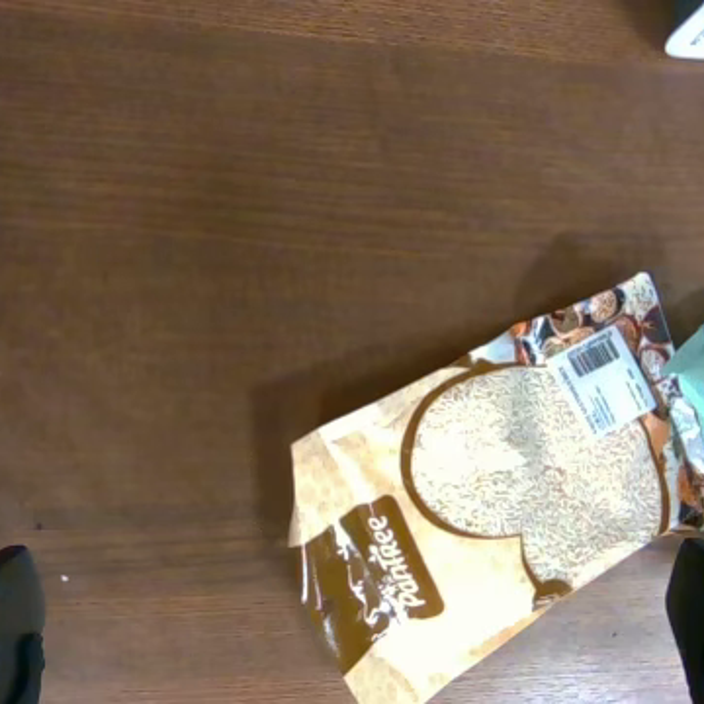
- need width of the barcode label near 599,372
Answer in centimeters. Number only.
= 3.9
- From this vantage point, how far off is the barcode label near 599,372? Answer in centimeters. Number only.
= 33.2
